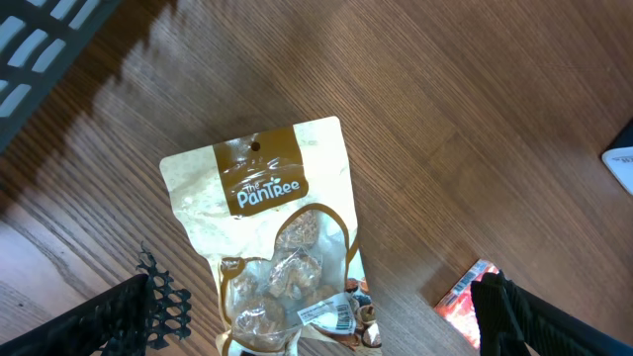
depth of the cream-and-brown snack bag seen at (x=262, y=227)
Use a full sentence.

Seen from the camera, the cream-and-brown snack bag seen at (x=262, y=227) lies at a depth of 27 centimetres.

Find the left/right offset of the cream-and-brown snack bag seen at (x=262, y=227) relative to the tips of the gripper. Use a full sentence.

The left/right gap between the gripper fingers and the cream-and-brown snack bag seen at (x=262, y=227) measures 5 centimetres left.

